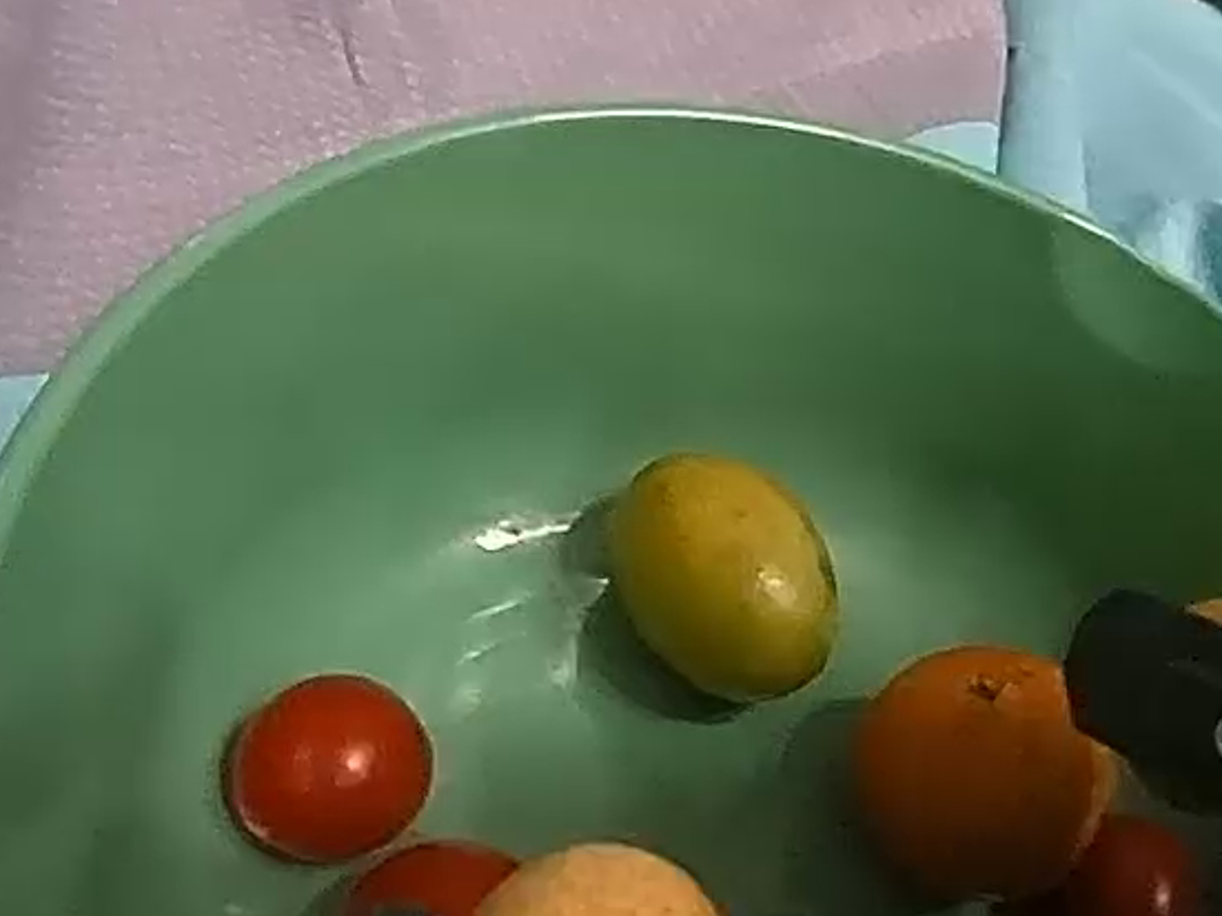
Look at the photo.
**If I stand where the camera is, which way do I move my hand to go from the small red tomato located at <329, 770> to the small orange fruit located at <981, 790>, right or left?**
Right.

**If a sheet were pulled sideways across the picture so it covered the small orange fruit located at <981, 790> before the small red tomato located at <329, 770>, which side would it come from, right or left?**
Right.

